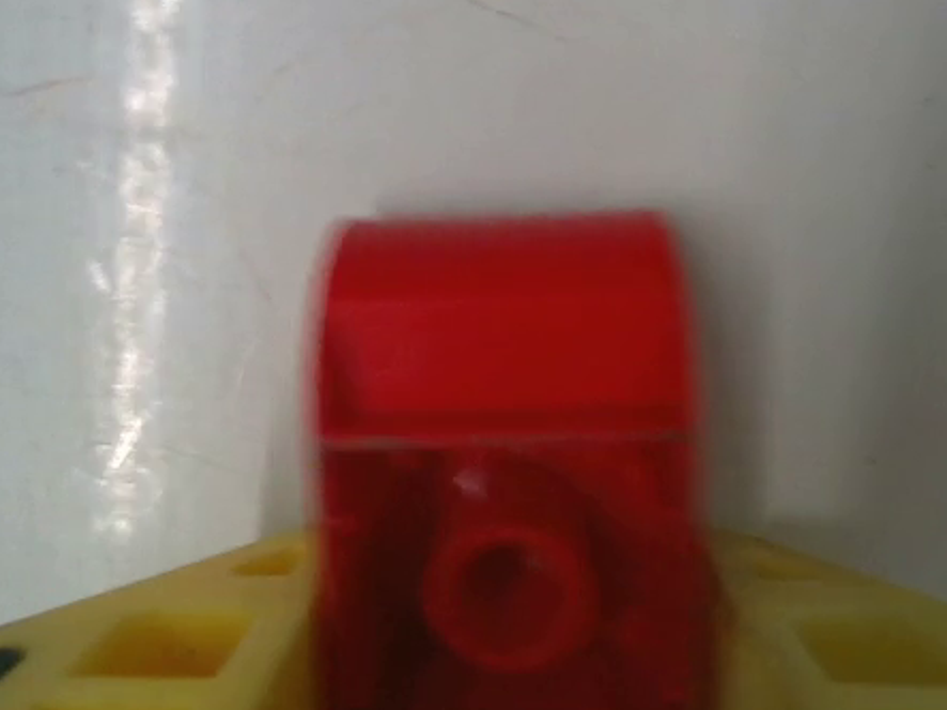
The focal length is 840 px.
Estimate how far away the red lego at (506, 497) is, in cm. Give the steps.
True span ≈ 3.2 cm
Endpoints: (323, 500), (693, 494)
Span in the image = √((693 − 323)² + (500 − 494)²) = 370 px
Distance = focal length × true span / span in the image = 840 × 3.2 / 370 = 7.3 cm
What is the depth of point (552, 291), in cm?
7.1
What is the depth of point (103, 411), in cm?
9.3
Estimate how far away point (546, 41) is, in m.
0.085
